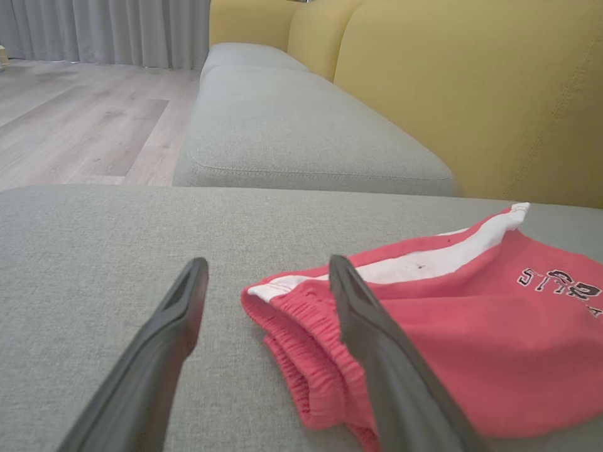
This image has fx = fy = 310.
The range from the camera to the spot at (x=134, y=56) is 305.4 centimetres.
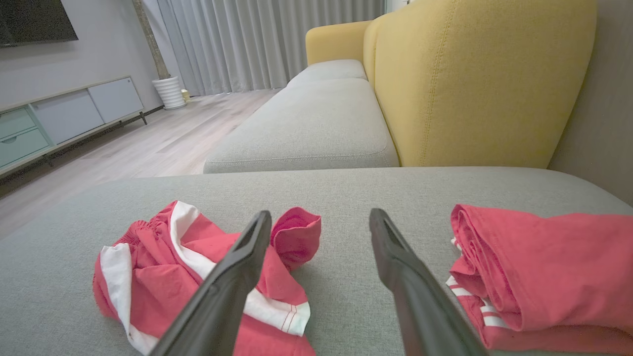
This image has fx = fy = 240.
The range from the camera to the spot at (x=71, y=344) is 23.3 centimetres.
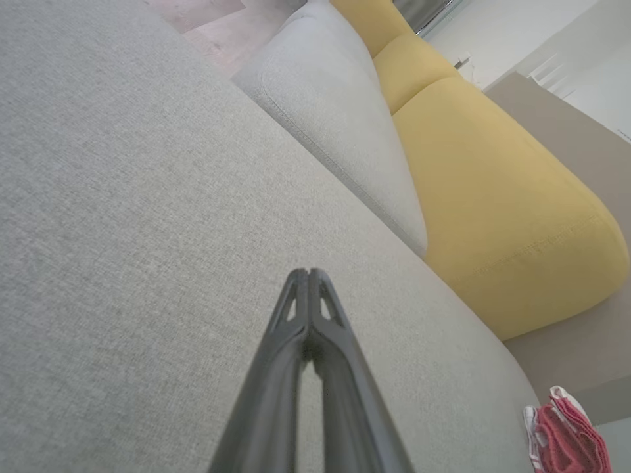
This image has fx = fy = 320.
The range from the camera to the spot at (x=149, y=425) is 13.5 centimetres.
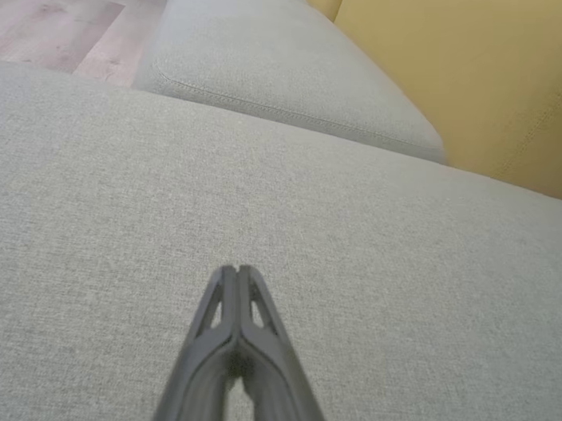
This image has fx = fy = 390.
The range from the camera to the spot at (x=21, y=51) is 127.0 centimetres.
